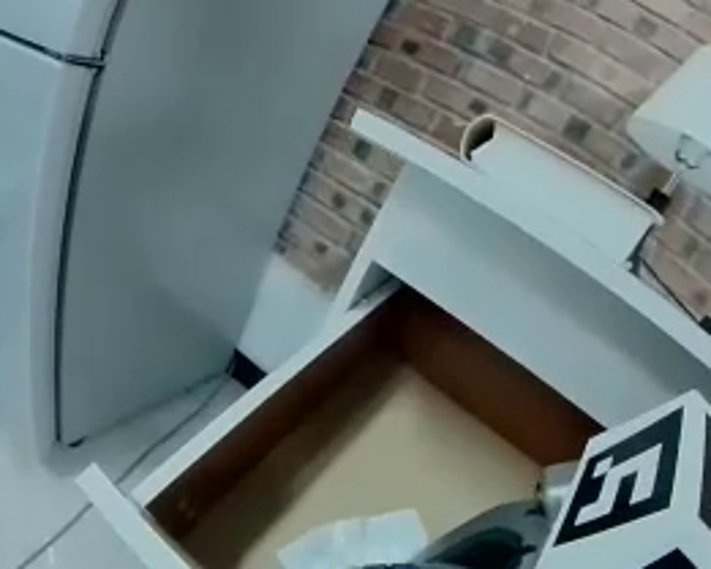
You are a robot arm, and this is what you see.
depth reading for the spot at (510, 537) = 17.4 cm.
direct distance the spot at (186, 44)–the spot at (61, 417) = 62.0 cm.
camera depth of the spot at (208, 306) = 85.5 cm.
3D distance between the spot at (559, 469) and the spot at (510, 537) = 5.2 cm.
